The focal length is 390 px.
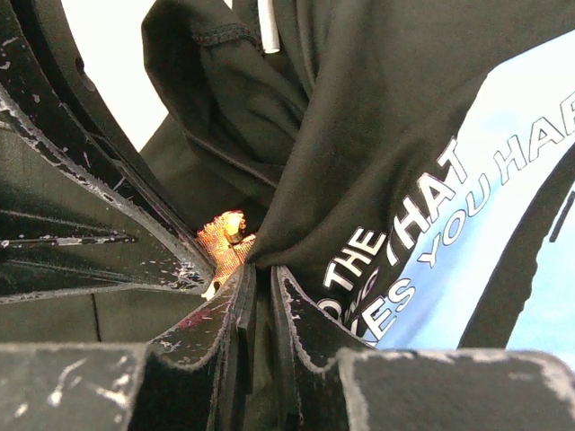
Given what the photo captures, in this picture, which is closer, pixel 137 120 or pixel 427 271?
pixel 427 271

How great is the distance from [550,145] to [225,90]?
4.88 inches

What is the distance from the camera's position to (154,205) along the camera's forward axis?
0.12m

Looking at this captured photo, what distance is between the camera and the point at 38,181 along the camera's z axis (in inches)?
3.99

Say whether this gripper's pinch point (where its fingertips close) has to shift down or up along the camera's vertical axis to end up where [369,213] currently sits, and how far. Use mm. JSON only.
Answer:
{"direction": "up", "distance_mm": 22}

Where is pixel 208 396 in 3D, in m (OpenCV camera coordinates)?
(-0.011, 0.025, 0.052)

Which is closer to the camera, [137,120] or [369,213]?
[369,213]

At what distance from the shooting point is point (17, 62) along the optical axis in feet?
0.26

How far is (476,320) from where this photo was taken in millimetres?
139

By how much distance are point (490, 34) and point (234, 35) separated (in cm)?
10.2

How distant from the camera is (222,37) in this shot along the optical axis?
0.513ft

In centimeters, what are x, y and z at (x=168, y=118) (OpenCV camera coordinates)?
(-6.0, -4.8, 19.2)

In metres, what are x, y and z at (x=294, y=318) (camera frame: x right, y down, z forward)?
(0.001, 0.024, 0.092)

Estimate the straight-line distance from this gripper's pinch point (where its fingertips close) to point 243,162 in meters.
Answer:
0.05

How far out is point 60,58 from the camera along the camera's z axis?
0.09 m

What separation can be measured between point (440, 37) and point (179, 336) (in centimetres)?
15.2

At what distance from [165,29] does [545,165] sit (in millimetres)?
147

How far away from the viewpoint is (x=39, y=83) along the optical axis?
8.3cm

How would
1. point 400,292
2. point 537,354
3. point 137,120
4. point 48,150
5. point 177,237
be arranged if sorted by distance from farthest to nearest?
1. point 137,120
2. point 400,292
3. point 177,237
4. point 48,150
5. point 537,354

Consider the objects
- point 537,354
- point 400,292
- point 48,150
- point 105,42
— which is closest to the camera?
point 537,354

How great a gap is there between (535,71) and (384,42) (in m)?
0.06

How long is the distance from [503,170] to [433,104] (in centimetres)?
4.0

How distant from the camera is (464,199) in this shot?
13.5 cm

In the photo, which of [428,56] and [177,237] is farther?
[428,56]

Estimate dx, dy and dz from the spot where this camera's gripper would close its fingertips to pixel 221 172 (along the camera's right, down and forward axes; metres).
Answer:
(-0.020, -0.041, 0.026)

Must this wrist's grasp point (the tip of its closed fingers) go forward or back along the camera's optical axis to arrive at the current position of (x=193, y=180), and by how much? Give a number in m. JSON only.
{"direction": "forward", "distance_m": 0.033}

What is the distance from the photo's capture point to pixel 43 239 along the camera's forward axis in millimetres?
111
